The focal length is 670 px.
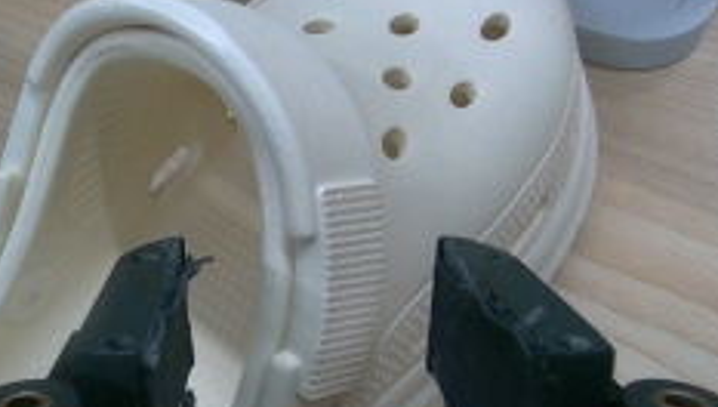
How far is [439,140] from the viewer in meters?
0.152

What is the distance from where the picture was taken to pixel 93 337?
7.1cm

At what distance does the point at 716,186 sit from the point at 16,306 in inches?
7.68

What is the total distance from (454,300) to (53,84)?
0.300 feet

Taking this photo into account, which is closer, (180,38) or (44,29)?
(180,38)

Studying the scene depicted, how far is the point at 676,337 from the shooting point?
18.5 cm

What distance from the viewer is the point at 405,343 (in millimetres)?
131

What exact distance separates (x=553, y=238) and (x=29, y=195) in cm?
13.0

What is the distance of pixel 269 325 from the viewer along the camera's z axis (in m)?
0.112

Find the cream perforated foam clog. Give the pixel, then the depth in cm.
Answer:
[408,87], 15.6 cm

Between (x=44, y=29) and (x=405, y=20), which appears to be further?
(x=44, y=29)

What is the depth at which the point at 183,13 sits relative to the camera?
108 millimetres

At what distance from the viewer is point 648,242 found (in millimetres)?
202

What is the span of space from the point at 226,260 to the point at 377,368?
93 millimetres

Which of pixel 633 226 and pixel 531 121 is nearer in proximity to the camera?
pixel 531 121

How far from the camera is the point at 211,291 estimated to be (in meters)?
0.206

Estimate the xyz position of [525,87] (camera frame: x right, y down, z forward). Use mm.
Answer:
(37, -26, 165)

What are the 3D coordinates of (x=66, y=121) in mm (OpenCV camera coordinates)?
(-61, -17, 134)
